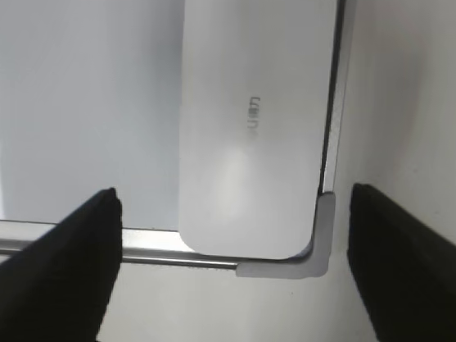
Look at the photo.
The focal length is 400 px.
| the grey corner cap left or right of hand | right |
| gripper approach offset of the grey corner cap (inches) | 3 |
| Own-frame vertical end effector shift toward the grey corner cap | down |
